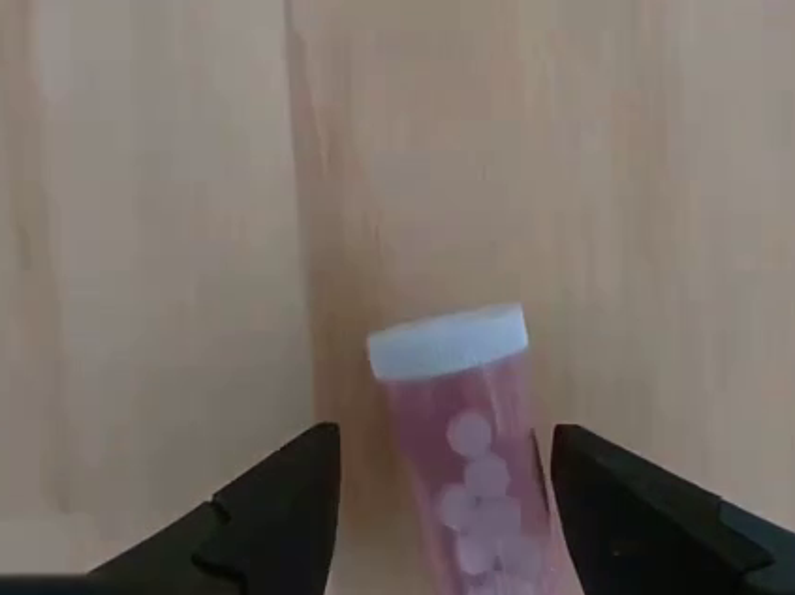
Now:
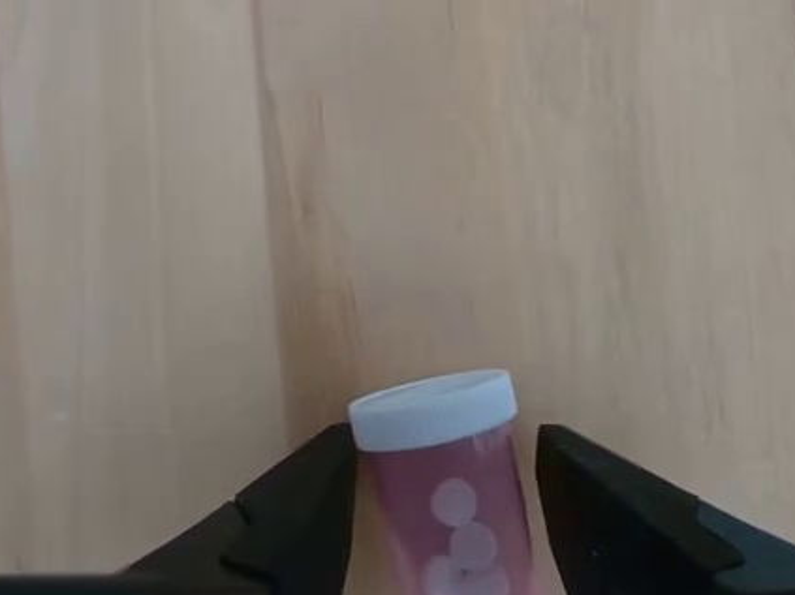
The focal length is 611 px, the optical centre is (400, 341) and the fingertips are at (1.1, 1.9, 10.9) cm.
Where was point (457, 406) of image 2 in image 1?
[471, 336]
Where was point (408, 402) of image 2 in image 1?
[425, 333]
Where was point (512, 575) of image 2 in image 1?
[525, 506]
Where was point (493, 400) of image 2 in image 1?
[505, 332]
